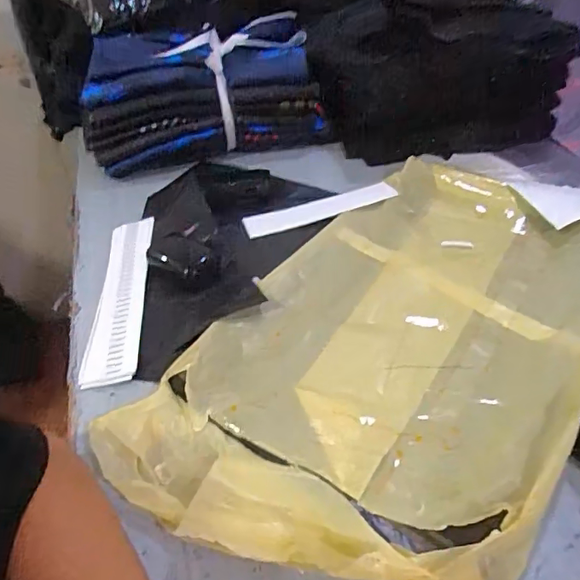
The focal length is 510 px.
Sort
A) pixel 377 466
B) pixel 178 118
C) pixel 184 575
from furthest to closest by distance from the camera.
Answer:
pixel 178 118 > pixel 377 466 > pixel 184 575

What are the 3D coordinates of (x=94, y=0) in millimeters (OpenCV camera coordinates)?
(-343, -508, 862)

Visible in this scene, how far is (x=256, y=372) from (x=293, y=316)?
0.08 metres

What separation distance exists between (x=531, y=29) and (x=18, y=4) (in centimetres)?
99.2

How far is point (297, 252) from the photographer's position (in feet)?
1.84

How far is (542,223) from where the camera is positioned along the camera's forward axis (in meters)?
0.59

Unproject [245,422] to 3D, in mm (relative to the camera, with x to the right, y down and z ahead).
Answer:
(-36, 105, 410)

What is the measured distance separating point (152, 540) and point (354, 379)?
0.20 meters

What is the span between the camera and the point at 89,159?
2.275ft

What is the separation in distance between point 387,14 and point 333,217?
358mm

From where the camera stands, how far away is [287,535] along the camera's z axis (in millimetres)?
327

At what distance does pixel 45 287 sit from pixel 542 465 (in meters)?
1.39

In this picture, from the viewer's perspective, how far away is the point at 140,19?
0.86 metres

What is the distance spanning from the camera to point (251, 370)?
44.5 centimetres

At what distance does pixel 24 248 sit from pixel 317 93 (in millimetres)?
1018

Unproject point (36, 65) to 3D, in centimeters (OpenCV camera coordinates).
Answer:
(-54.2, -48.0, 105.5)

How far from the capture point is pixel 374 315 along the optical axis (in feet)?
1.64

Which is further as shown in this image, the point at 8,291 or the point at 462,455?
the point at 8,291

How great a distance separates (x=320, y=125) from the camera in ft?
2.42

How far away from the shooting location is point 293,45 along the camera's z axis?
73.0 centimetres

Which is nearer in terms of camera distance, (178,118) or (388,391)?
(388,391)

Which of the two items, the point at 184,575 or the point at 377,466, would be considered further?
the point at 377,466

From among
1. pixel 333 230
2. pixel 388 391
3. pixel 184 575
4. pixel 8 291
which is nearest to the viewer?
pixel 184 575
